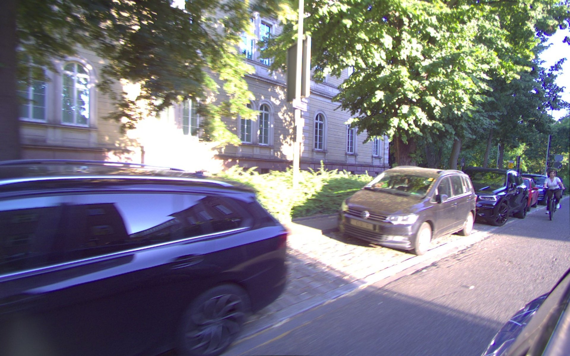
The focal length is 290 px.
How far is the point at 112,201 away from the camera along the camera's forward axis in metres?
2.04

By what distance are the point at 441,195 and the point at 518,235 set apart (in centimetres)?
328

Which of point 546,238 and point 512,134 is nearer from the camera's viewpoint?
point 546,238

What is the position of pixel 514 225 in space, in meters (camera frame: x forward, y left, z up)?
(9.31, -7.36, -1.53)

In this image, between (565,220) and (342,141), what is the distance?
2026 centimetres

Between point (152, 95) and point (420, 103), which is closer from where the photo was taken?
point (152, 95)

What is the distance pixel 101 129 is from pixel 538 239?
61.0ft

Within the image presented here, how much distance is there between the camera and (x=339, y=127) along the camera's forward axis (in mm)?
29289

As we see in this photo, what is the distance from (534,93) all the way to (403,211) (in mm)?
19833

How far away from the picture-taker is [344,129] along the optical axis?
29853 mm

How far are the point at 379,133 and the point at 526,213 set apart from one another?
6.15m

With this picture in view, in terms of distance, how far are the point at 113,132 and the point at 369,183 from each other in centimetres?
1492

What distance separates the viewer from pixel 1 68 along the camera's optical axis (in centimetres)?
452

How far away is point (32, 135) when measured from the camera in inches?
552

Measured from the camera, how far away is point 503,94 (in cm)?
1908

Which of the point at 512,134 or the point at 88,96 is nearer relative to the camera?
the point at 88,96

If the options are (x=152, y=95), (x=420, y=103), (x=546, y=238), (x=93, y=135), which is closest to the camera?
(x=152, y=95)

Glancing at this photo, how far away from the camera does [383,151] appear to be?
35.2 m

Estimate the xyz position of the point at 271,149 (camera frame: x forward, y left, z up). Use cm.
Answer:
(2399, 80, 196)

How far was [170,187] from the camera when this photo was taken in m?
2.31

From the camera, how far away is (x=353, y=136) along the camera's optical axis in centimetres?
3167

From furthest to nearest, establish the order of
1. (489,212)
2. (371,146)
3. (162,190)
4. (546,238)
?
1. (371,146)
2. (489,212)
3. (546,238)
4. (162,190)

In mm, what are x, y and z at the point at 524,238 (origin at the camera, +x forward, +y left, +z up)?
(7295, -6024, -1512)
